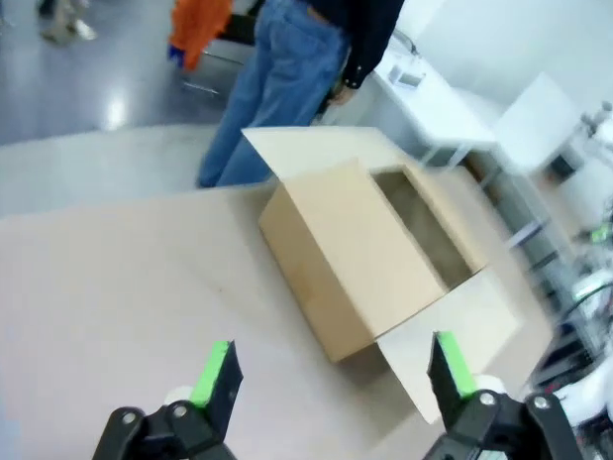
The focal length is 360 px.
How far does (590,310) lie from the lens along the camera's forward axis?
4.574 ft

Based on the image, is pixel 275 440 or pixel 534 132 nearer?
pixel 275 440

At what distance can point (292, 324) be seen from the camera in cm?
49.3

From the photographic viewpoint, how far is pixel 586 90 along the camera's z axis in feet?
6.789

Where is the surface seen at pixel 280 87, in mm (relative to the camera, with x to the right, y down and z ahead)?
(-83, -456, 1091)

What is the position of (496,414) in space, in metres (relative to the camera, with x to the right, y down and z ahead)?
(0.053, 0.051, 0.081)

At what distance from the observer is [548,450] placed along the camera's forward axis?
6.5cm

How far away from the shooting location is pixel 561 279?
1.492 meters

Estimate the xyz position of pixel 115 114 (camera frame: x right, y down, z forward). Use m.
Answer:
(-0.971, -0.590, 1.587)

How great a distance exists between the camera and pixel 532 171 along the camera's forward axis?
178.8 centimetres

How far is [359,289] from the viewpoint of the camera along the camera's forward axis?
436 millimetres

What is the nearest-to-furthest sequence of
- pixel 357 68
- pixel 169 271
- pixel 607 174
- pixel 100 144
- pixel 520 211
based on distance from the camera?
pixel 169 271
pixel 357 68
pixel 100 144
pixel 607 174
pixel 520 211

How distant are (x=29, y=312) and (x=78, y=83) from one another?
177.6 centimetres

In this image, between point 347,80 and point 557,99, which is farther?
point 557,99

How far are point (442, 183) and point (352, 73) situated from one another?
0.435m

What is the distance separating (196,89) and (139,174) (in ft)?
2.549

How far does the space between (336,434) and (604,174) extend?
9.945 feet

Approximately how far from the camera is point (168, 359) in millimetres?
385

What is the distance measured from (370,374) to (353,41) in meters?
0.887

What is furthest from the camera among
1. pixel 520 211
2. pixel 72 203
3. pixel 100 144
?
pixel 520 211

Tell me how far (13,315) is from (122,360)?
15.0 cm

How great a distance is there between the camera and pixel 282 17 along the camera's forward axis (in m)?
0.920

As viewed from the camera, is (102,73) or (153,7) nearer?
(102,73)
